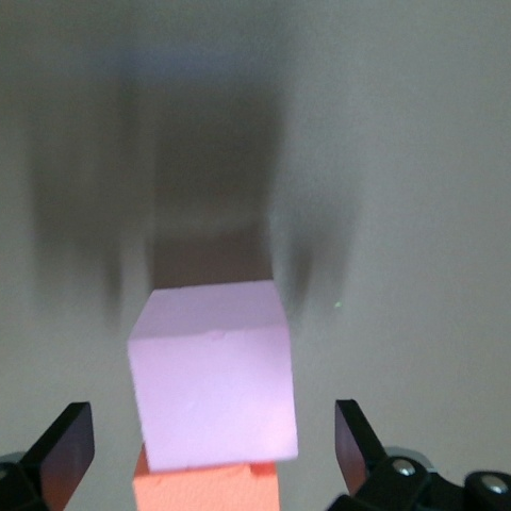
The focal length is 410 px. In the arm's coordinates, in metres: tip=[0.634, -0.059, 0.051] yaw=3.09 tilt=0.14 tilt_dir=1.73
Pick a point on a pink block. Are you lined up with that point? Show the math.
Pink block: at (213, 389)
Where the gripper would land: (214, 407)
Gap right in the image ≈ 0.000 m
Gap up in the image ≈ 0.011 m
Image right, in the arm's axes = (cos(yaw), sin(yaw)) = (cos(3.09), sin(3.09)) = (-0.999, 0.052)
Image up, in the arm's axes = (-sin(yaw), cos(yaw)) = (-0.052, -0.999)
Move = gap right × image right + gap up × image up = 0.000 × (-0.999, 0.052) + 0.011 × (-0.052, -0.999) = (-0.001, -0.011) m
New position = tip + move = (0.634, -0.059) + (-0.001, -0.011) = (0.633, -0.070) m
Length of the move = √((-0.001)² + (-0.011)²) = 0.011 m
Lined up (within 0.02 m)? 0.011 < 0.02, so yes
